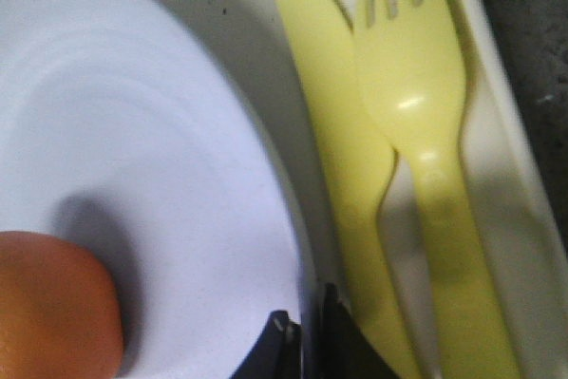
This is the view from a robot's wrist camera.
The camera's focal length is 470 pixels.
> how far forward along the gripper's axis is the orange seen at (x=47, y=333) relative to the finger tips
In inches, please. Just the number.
0.9
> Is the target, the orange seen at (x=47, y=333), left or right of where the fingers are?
left
